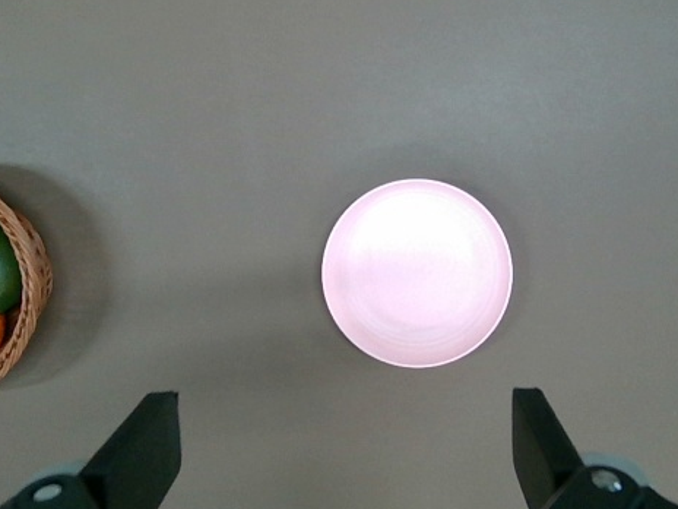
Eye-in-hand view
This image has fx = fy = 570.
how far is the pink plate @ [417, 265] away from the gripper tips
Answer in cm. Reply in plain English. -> The Euclidean distance from the gripper fingertips to the pink plate @ [417, 265] is 44.5 centimeters.
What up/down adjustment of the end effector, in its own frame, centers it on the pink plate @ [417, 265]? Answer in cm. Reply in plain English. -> For the arm to point straight at the pink plate @ [417, 265], its up/down shift in the tool frame is 6.8 centimeters down.
